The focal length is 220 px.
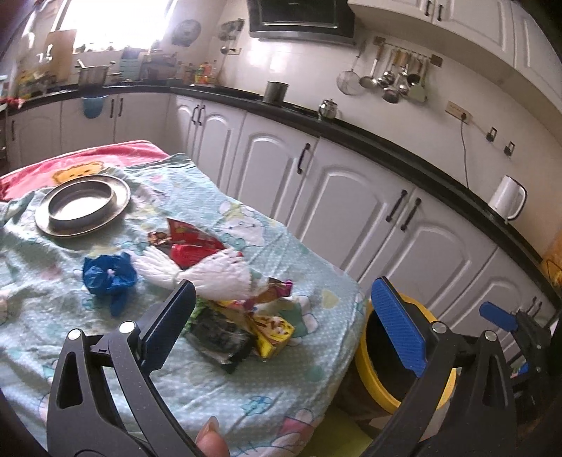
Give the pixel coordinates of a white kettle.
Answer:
(507, 199)

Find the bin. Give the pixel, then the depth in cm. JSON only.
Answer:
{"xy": [363, 362], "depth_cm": 25.1}

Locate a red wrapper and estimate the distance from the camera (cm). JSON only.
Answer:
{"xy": [191, 242], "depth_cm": 25.6}

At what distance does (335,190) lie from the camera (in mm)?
801

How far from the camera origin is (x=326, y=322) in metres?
0.258

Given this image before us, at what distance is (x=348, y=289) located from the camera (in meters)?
0.326

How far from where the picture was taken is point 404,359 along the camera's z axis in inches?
2.64

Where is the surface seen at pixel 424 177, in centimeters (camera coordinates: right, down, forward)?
(46.7, -15.1, 57.8)

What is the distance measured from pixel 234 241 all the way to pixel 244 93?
123.4 cm

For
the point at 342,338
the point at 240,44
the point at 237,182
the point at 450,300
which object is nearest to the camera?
the point at 342,338

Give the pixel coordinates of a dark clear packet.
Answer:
(219, 339)

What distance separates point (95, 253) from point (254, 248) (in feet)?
0.806

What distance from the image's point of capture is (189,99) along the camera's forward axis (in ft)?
3.770

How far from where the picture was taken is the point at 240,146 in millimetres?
1017

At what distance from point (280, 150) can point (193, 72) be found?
1536mm

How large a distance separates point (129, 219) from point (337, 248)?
0.762 m

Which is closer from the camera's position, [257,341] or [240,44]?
[257,341]

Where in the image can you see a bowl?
(83, 205)

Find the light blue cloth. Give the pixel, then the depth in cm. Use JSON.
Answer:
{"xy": [245, 394], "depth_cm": 15.4}

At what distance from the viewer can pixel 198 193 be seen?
1.366ft

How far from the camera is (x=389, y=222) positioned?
0.708 m

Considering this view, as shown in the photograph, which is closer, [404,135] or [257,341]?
[257,341]

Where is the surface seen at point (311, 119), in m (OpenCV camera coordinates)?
(0.117, -0.403, 0.763)
